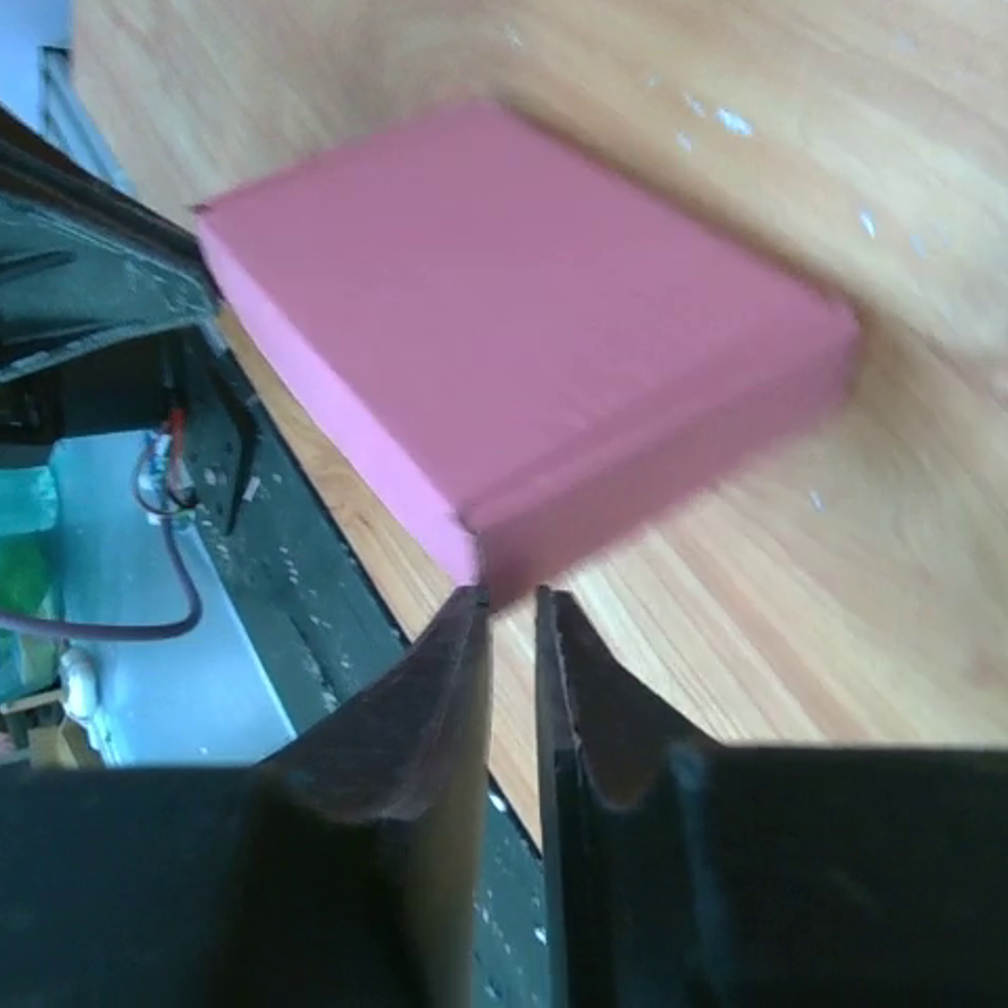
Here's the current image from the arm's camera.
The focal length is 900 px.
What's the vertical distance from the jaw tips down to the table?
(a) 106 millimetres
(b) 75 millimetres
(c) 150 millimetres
b
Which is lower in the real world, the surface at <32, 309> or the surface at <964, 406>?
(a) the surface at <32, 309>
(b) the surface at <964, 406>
b
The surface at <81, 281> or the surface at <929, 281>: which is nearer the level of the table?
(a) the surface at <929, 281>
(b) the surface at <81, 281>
a
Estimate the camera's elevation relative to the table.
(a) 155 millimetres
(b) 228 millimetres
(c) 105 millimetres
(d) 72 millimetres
a
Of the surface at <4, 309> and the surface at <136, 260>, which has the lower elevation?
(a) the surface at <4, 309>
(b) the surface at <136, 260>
b
